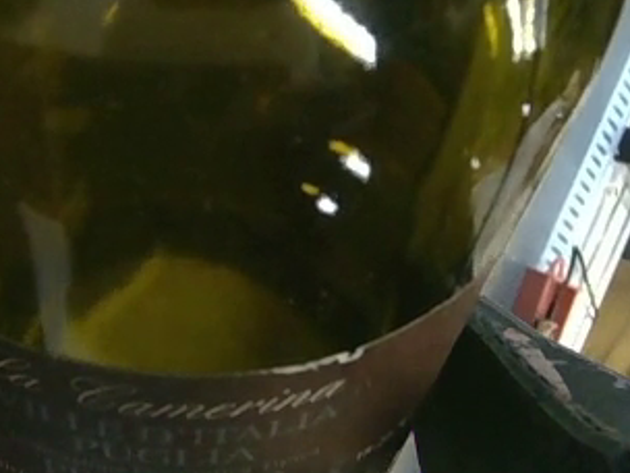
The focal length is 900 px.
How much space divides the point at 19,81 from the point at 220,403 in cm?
3.4

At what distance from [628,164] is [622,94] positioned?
5.6 cm

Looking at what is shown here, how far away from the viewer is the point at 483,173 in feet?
0.25

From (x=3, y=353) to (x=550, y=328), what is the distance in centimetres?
63.0

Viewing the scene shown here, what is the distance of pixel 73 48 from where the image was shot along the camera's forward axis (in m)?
0.06

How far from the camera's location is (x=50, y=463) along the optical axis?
0.09m

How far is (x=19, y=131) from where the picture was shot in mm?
64

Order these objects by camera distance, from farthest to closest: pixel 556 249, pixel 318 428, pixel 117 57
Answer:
pixel 556 249 > pixel 318 428 > pixel 117 57

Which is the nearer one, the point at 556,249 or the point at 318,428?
the point at 318,428

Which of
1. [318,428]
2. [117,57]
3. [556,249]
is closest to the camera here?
[117,57]

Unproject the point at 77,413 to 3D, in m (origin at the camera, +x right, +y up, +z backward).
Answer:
(-0.022, -0.016, -0.080)

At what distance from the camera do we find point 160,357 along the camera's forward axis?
7.6 centimetres

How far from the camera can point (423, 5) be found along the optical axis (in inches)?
2.54

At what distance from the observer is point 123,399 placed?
7.8 centimetres

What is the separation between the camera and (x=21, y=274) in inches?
2.81

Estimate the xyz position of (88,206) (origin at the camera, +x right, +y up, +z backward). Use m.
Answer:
(-0.017, 0.002, -0.067)

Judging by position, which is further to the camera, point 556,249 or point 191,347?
point 556,249

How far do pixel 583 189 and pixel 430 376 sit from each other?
654 millimetres

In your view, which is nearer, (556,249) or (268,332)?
(268,332)

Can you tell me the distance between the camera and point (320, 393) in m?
0.08

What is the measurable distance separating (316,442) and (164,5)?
0.05 metres

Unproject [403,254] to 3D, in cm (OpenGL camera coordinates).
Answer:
(0.7, -0.1, -7.7)
